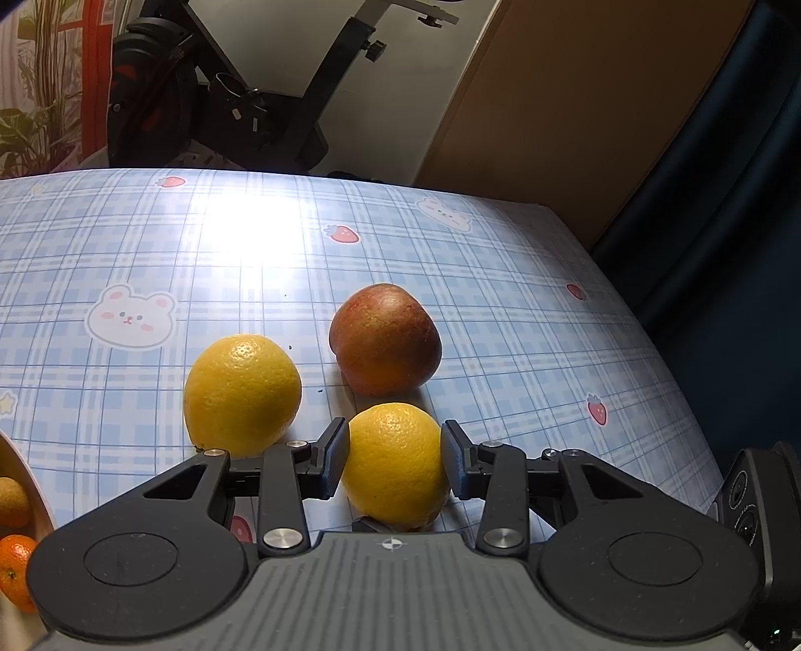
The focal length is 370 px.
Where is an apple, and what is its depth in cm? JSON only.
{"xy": [385, 342], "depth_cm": 19.0}
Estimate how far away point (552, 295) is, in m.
0.366
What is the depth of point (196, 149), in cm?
93.5
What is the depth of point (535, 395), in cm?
27.2
